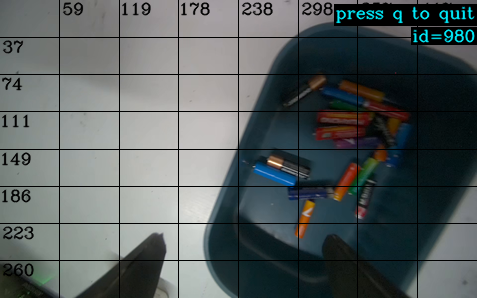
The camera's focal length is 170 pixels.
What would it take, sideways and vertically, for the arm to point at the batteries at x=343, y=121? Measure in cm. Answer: Move the gripper 11.0cm right and 3.2cm up.
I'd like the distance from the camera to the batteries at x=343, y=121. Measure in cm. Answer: Close to 17.8cm.
